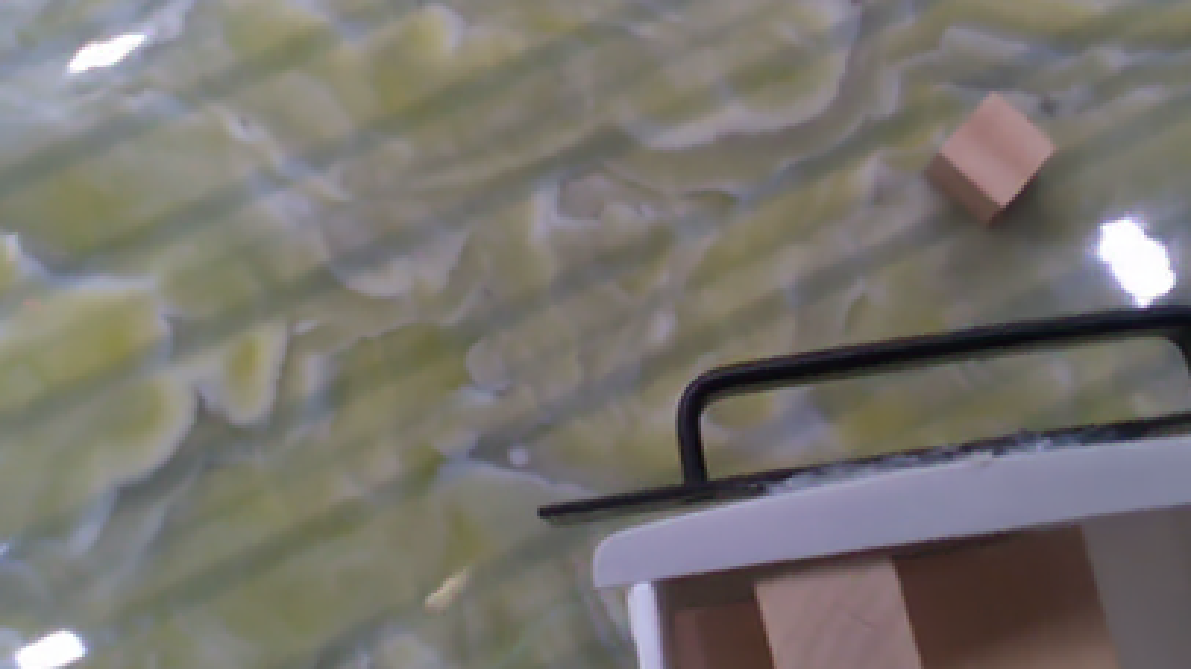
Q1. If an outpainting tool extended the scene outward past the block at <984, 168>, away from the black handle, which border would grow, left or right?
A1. left

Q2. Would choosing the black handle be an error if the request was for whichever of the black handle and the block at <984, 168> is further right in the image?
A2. no

